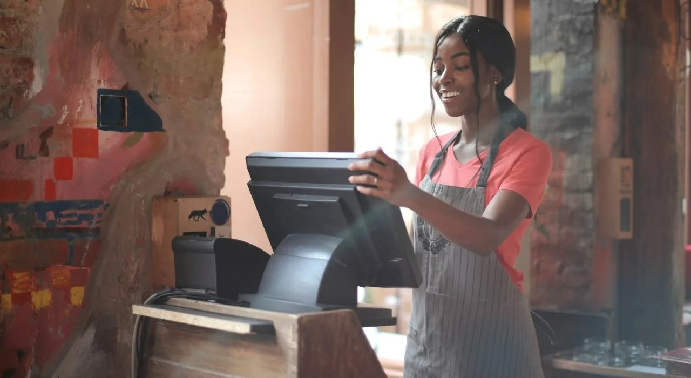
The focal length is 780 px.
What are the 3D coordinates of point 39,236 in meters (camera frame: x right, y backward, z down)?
(-0.69, -1.74, 0.11)

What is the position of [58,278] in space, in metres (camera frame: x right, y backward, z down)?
(-0.65, -1.76, 0.20)

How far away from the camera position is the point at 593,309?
3.52 meters

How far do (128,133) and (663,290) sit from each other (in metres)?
2.88

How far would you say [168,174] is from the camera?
200cm

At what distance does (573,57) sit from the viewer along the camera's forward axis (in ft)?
11.7

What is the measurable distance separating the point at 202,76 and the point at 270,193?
0.66 meters

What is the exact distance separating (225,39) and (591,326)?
2.07 meters

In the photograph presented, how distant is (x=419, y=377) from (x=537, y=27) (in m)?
2.23

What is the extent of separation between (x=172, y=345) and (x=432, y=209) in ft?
1.96

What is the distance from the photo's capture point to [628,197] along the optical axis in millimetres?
3568

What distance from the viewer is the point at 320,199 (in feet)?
4.70

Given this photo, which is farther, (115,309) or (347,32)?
(347,32)

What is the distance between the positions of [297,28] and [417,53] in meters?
2.12

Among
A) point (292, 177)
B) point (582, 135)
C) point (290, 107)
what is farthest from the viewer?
point (582, 135)

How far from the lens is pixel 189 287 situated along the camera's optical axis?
5.52 feet

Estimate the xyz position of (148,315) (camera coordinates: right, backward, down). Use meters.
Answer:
(-0.40, -1.55, 0.25)

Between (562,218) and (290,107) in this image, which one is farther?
(562,218)

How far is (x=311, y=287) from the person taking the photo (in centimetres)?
143

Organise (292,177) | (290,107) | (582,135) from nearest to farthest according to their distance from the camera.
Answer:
(292,177) < (290,107) < (582,135)

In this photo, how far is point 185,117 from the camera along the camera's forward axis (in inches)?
80.4

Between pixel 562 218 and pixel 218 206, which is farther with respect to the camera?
pixel 562 218

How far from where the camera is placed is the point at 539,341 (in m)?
3.31
